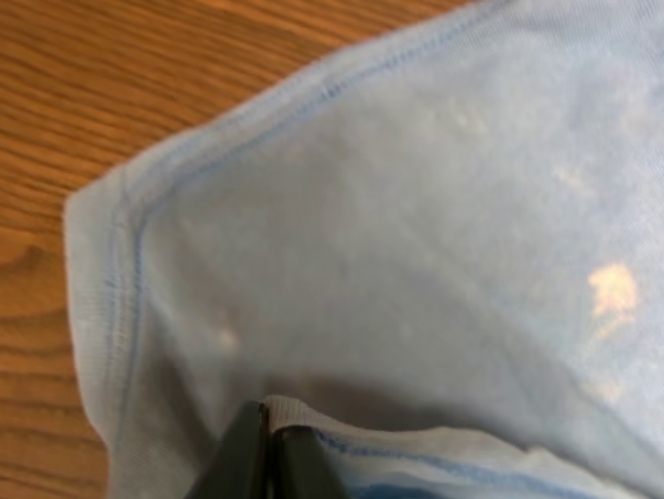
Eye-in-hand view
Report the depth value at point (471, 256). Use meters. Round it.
approximately 0.15 meters

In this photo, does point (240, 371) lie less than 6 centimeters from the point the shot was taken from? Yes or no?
no

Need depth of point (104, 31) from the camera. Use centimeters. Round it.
approximately 15 centimeters

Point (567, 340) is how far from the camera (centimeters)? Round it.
approximately 15 centimeters

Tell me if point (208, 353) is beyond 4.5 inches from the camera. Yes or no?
yes

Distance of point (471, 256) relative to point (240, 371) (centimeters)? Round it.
approximately 8 centimeters

